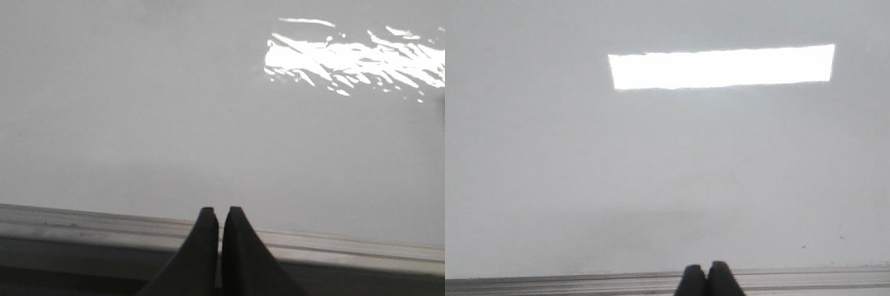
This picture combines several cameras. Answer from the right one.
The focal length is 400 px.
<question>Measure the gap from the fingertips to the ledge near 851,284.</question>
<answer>4.9 inches, roughly.</answer>
